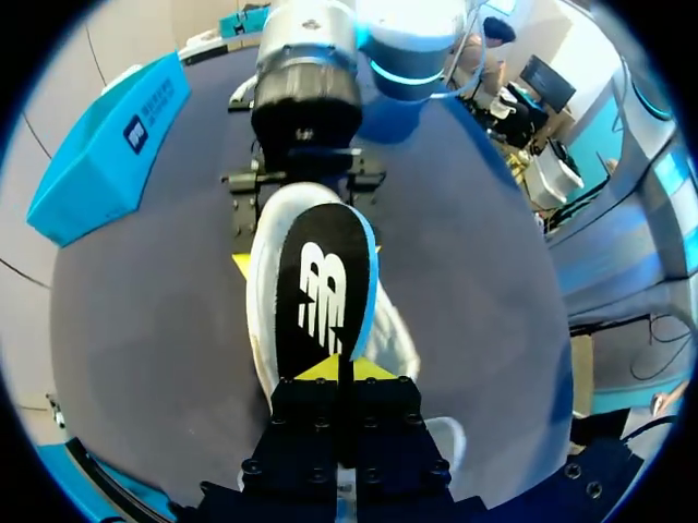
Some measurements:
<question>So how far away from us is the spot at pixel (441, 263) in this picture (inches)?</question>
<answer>9.8</answer>
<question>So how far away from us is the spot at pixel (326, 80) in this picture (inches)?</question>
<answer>3.8</answer>
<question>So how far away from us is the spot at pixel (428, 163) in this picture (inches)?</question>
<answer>11.9</answer>
